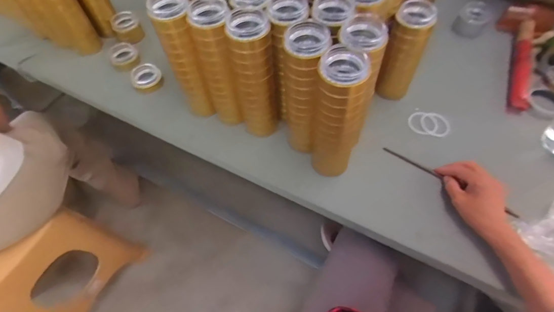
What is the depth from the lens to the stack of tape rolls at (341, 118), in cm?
50.0
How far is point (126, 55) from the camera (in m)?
0.760
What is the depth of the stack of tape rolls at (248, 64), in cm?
56.0
